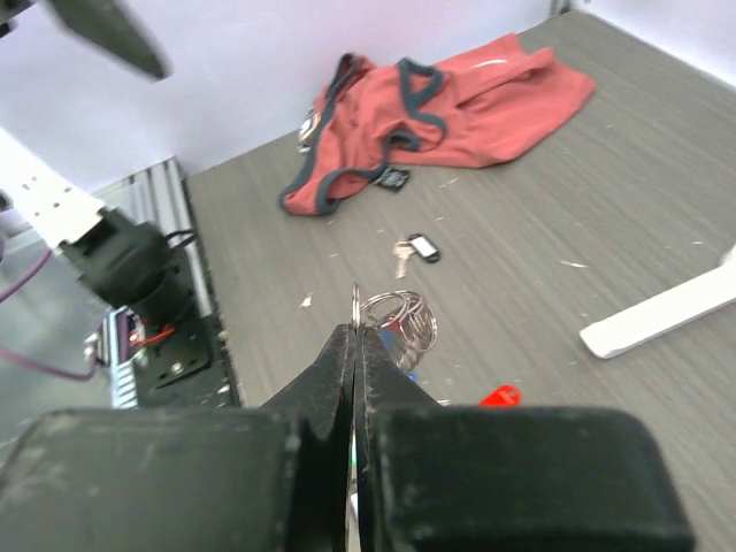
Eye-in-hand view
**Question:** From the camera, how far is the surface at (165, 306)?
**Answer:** 0.496 m

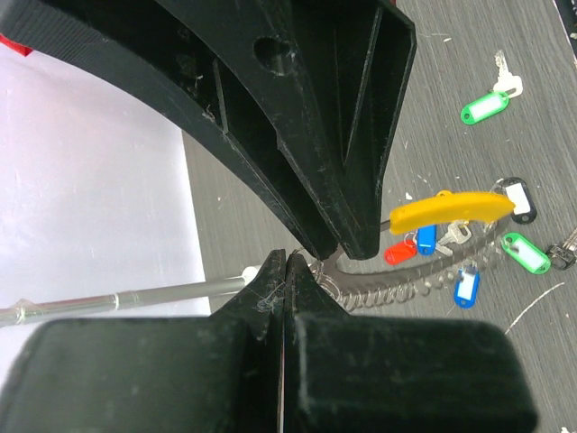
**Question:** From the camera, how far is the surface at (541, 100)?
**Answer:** 0.338 m

